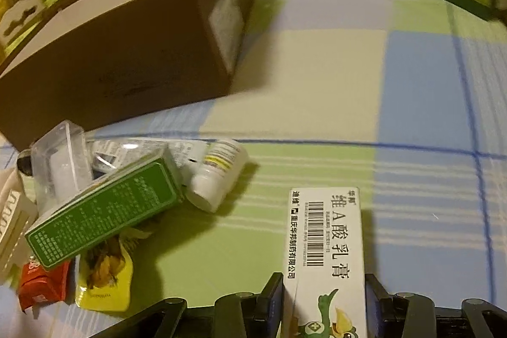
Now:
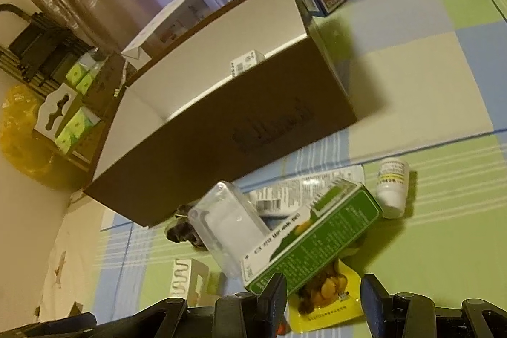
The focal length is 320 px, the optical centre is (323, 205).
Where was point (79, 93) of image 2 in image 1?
[45, 7]
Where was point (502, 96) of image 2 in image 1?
[407, 108]
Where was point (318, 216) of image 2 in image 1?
[108, 180]
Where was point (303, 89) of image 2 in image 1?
[172, 41]
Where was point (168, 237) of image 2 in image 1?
[18, 167]
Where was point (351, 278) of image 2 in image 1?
[127, 263]
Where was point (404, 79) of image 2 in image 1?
[302, 63]
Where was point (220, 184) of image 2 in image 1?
[64, 123]
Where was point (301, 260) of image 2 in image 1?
[78, 224]
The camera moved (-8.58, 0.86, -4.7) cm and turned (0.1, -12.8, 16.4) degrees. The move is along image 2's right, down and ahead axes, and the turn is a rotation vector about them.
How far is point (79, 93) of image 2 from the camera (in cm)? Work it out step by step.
In image 1: (45, 7)
Lens distortion: too large to triangulate
Depth by eye ≈ 115.3 cm
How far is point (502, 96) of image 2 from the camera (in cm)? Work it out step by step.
In image 1: (407, 108)
Lens distortion: too large to triangulate
Depth by eye ≈ 27.0 cm
